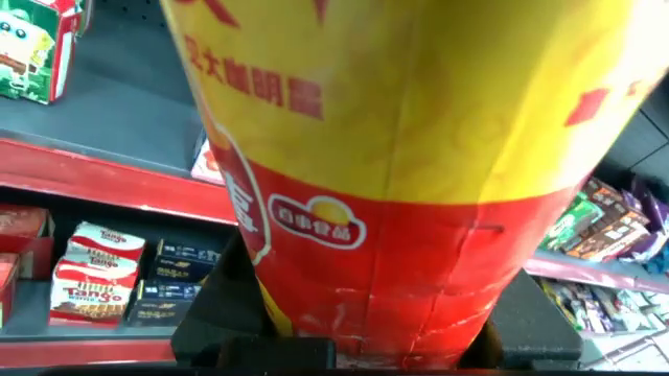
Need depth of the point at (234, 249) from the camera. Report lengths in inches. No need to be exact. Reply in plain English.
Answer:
The depth of the point at (234, 249) is 4 in.
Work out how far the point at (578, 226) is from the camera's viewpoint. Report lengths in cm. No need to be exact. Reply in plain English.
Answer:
From where the picture was taken, the point at (578, 226) is about 62 cm away.
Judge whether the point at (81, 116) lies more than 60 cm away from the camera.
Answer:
no
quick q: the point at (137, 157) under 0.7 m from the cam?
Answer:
yes
